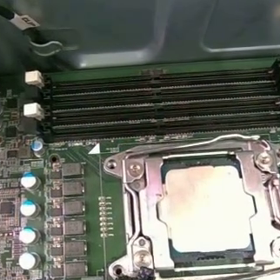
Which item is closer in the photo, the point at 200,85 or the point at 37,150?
the point at 37,150

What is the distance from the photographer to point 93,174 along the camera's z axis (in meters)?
0.191

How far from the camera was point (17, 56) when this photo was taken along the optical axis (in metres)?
0.197

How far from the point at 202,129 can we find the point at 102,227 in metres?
0.078

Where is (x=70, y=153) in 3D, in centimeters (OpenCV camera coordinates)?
(-4.0, 0.8, 19.5)

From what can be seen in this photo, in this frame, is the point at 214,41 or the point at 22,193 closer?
the point at 22,193

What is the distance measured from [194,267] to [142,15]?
0.131 meters

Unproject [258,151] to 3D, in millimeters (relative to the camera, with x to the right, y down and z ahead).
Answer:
(65, 7, 194)

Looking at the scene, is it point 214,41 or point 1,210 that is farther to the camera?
point 214,41

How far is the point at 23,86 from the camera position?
0.687ft

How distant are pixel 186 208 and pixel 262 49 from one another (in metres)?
0.109

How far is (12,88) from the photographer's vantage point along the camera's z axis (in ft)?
0.685

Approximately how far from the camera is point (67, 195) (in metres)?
0.180

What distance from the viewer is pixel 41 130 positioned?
0.606ft

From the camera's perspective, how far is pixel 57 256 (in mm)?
174

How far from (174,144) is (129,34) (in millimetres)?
67

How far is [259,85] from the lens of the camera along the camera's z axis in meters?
0.210
